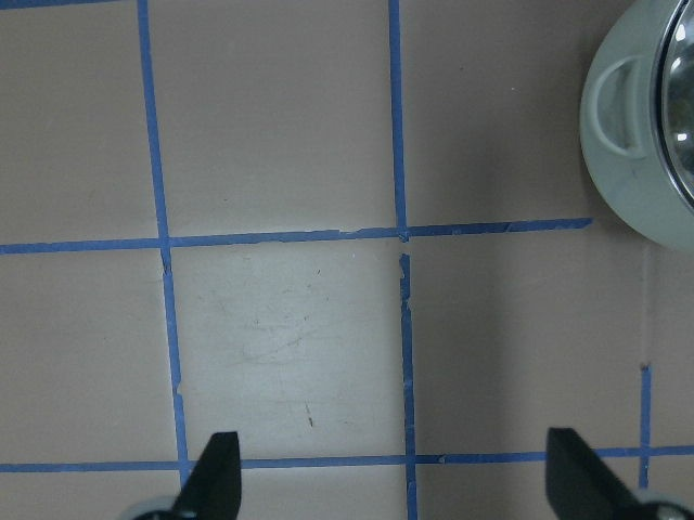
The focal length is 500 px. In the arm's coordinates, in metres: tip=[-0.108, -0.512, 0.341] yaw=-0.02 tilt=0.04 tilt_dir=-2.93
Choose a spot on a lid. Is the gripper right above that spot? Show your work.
Lid: pixel (678, 64)
Spot straight below the gripper: (375, 279)
Offset right in the image ≈ 0.215 m
Offset up in the image ≈ 0.173 m
Image right, in the arm's axes = (cos(yaw), sin(yaw)) = (cos(-0.02), sin(-0.02)) = (1.000, -0.020)
Image up, in the arm's axes = (-sin(yaw), cos(yaw)) = (0.020, 1.000)
Move = offset right * image right + offset up * image up = 0.215 * (1.000, -0.020) + 0.173 * (0.020, 1.000) = (0.218, 0.169) m
New position = tip + move = (-0.108, -0.512) + (0.218, 0.169) = (0.110, -0.343) m
Length of the move = sqrt(0.218^2 + 0.169^2) = 0.276 m
Lined up (within 0.02 m)? 0.276 >= 0.02, so no
